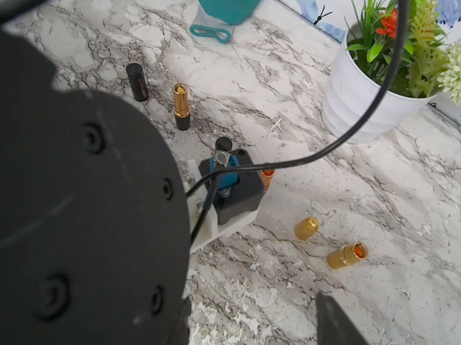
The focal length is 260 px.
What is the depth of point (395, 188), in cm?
36.8
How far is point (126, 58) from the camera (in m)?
0.390
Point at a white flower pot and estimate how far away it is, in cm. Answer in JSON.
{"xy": [352, 91], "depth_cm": 30.8}
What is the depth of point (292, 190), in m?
0.338
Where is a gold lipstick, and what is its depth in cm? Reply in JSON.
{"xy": [180, 90], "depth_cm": 30.2}
